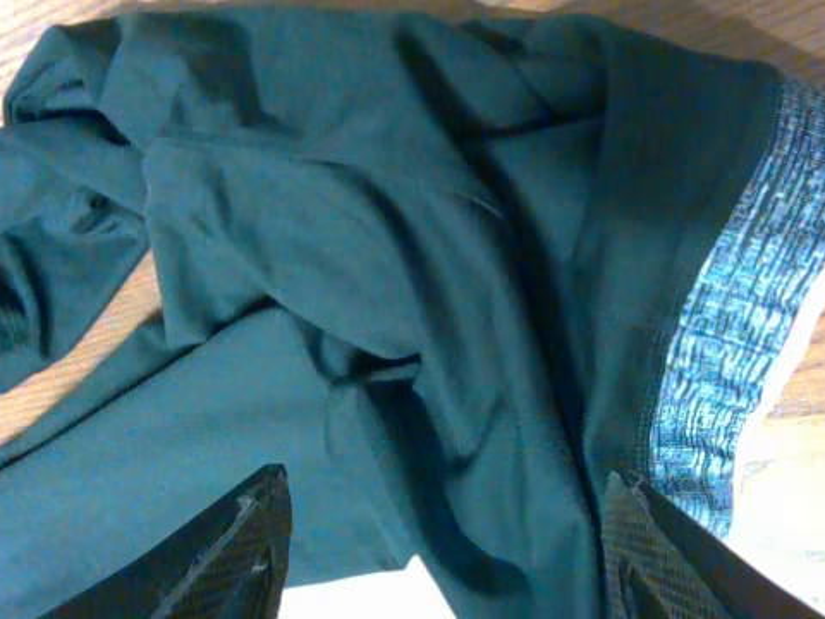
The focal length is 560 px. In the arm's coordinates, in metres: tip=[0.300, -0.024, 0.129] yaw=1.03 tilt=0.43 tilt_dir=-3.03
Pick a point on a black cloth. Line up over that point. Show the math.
Black cloth: at (425, 196)
Spot straight below the gripper: (529, 381)
Gap right in the image ≈ -0.038 m
Gap up in the image ≈ 0.063 m
Image right, in the arm's axes = (cos(yaw), sin(yaw)) = (cos(1.03), sin(1.03)) = (0.515, 0.857)
Image up, in the arm's axes = (-sin(yaw), cos(yaw)) = (-0.857, 0.515)
Move = gap right × image right + gap up × image up = -0.038 × (0.515, 0.857) + 0.063 × (-0.857, 0.515) = (-0.074, 0.000) m
Target = tip + move = (0.300, -0.024) + (-0.074, 0.000) = (0.226, -0.024) m
Distance to move = √((-0.074)² + 0.000²) = 0.074 m
Lined up already (within 0.02 m)? 0.074 ≥ 0.02, so no
